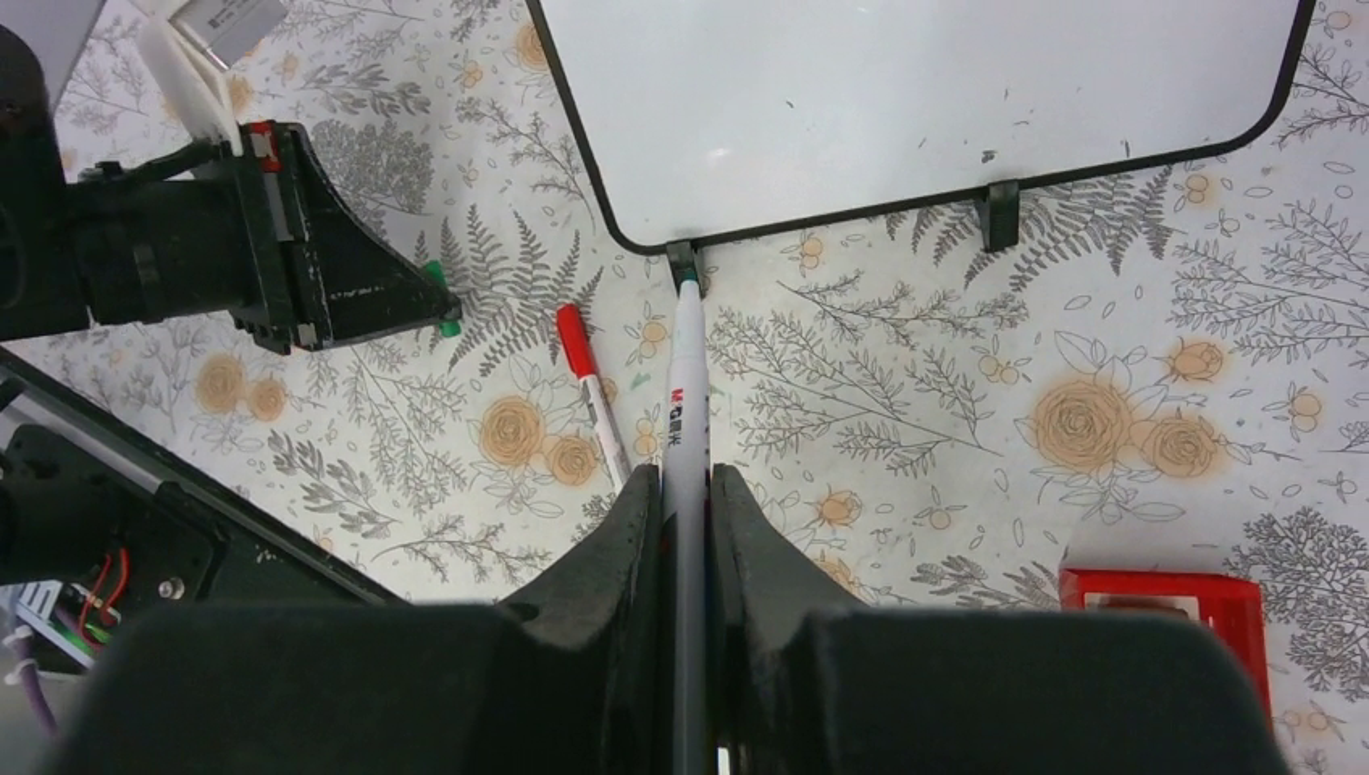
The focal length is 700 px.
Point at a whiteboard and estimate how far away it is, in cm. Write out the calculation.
Location: (777, 113)
Endpoints: (573, 125), (1266, 125)
Span in pixels = 1266 - 573 = 693 px
Real span ≈ 30.0 cm
Distance from the camera = focal length · real span / span in pixels = 700 · 30.0 / 693 = 30.3 cm
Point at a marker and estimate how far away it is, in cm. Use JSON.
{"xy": [567, 315], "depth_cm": 38.1}
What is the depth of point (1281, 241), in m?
0.308
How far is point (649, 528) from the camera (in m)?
0.112
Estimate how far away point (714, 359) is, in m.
0.368
